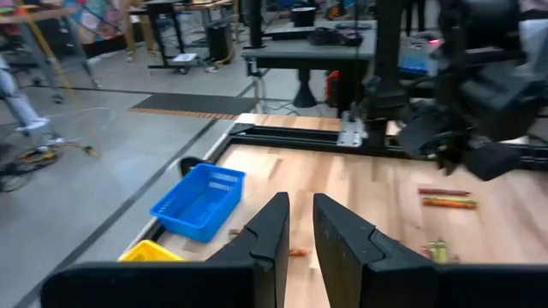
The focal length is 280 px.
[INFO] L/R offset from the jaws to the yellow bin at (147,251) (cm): 20.7 to the left
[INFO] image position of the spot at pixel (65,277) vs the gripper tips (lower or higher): lower
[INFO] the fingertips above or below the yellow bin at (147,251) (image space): above
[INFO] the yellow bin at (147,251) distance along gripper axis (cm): 24.7
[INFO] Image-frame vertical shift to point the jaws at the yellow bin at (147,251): down
